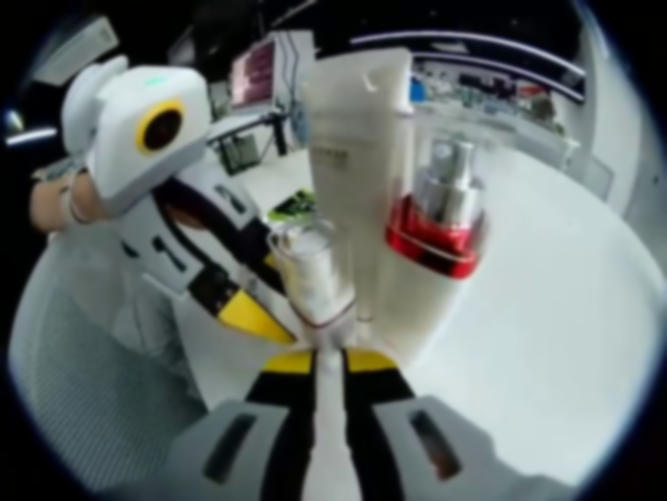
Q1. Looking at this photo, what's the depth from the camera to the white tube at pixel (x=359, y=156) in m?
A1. approximately 0.081m

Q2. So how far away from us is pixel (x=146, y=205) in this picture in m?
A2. approximately 0.090m

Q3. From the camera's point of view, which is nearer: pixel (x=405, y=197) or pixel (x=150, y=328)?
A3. pixel (x=405, y=197)

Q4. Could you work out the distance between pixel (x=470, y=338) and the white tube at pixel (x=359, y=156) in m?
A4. approximately 0.175m

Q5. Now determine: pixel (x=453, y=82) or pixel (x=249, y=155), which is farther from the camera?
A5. pixel (x=453, y=82)

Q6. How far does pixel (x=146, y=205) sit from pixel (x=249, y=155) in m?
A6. approximately 2.018m

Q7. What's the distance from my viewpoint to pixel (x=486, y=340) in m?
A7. approximately 0.147m

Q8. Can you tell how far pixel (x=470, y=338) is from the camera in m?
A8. approximately 0.153m

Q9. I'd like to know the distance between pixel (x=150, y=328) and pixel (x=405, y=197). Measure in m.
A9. approximately 0.300m

